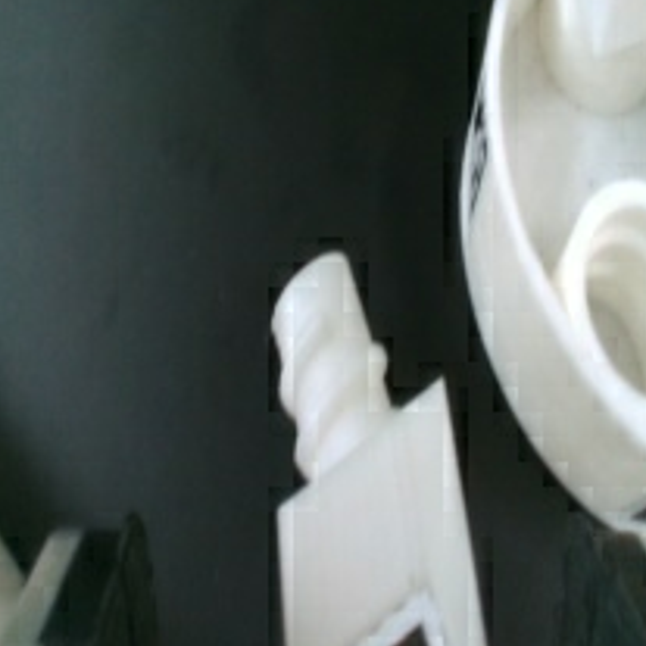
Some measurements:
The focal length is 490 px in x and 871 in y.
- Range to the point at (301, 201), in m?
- 0.148 meters
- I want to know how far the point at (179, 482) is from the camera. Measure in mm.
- 131 millimeters
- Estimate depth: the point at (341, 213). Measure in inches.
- 5.8 inches
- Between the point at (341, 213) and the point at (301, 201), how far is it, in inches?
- 0.5 inches
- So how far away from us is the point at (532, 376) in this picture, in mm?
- 114 millimeters
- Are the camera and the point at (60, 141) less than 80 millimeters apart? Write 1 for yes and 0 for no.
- 0
